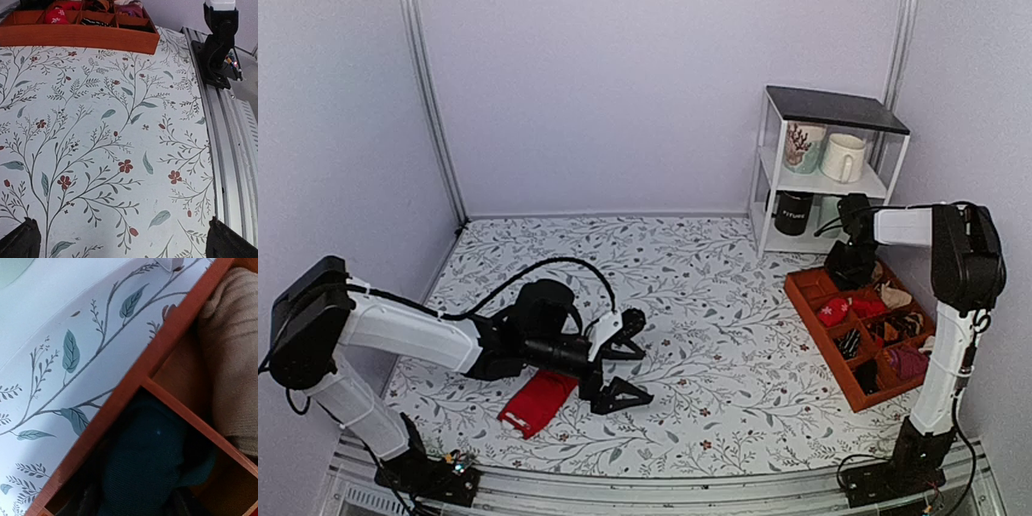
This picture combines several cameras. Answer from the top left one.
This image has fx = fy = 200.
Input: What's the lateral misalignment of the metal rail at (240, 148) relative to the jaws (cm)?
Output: Right by 19.2 cm
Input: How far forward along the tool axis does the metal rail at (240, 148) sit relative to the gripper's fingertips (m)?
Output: 0.184 m
